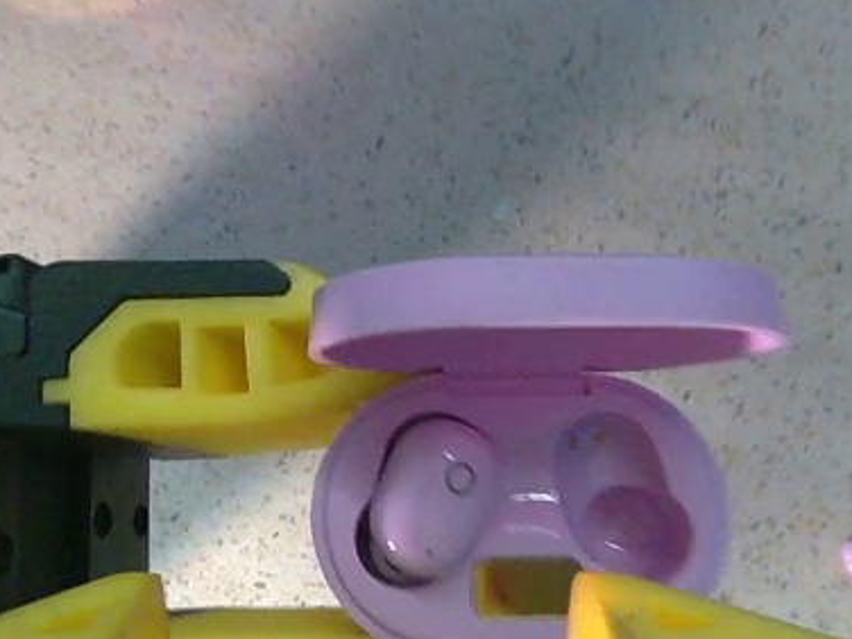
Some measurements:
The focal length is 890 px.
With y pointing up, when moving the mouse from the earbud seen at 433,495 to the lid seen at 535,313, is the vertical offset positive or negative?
positive

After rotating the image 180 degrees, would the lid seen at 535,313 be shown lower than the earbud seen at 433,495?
yes

